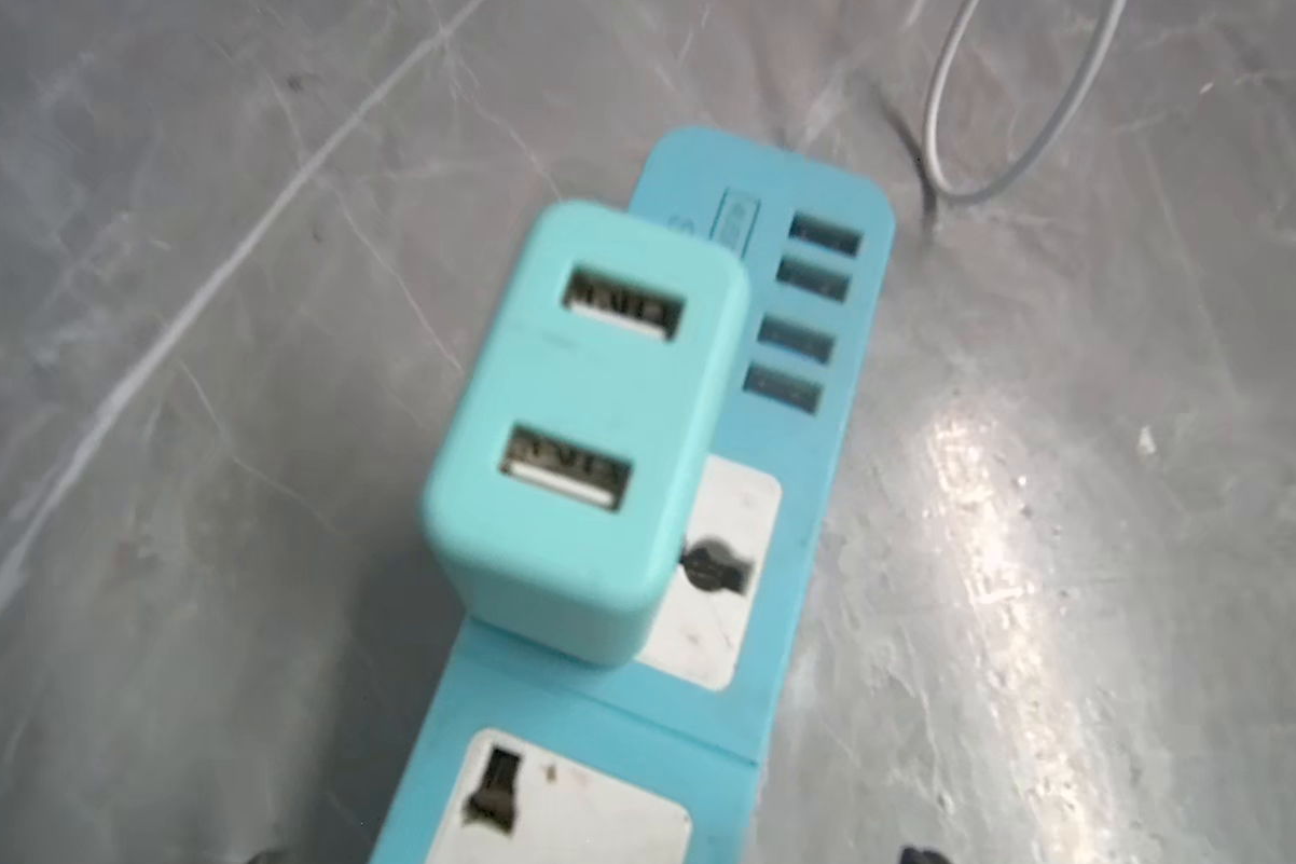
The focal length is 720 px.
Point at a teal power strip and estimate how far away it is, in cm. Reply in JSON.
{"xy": [628, 723], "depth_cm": 9.6}
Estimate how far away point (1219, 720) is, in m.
0.139
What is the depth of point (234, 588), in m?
0.145
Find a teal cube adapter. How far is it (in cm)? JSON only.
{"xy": [577, 439], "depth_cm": 8.0}
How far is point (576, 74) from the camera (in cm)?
19.1
